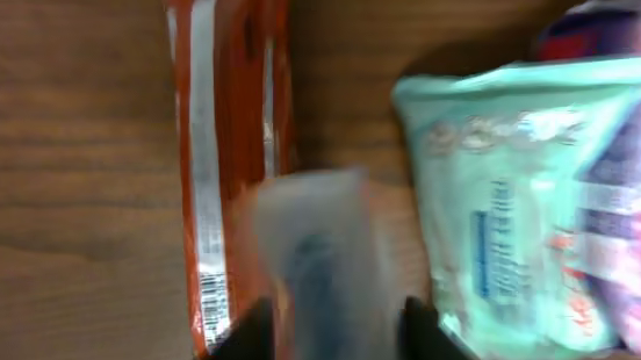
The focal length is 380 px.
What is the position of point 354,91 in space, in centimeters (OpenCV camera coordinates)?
(1.5, -3.8, 16.2)

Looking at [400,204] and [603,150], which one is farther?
[400,204]

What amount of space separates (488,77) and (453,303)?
9.1cm

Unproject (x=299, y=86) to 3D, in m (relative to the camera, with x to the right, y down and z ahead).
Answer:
(-0.009, -0.039, 0.159)

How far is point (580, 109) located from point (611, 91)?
0.012 meters

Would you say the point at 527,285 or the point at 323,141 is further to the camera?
the point at 323,141

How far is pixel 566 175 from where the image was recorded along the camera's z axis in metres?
0.122

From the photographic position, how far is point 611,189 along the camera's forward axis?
0.408 feet

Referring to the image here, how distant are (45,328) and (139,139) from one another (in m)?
0.088

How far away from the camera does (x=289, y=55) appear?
0.516 ft

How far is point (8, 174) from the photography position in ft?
0.496

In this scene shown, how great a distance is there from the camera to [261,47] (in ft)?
0.445

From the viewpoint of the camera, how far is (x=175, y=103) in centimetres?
15.5

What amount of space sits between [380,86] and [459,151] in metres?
0.048

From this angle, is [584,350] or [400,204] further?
[400,204]

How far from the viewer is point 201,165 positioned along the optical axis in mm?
135

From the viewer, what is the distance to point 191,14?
135mm

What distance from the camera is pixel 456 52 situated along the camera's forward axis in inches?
6.51

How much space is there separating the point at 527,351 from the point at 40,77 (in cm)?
21.5

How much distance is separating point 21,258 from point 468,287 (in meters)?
0.178

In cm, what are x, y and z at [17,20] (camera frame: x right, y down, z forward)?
(-11.4, -6.0, 14.6)
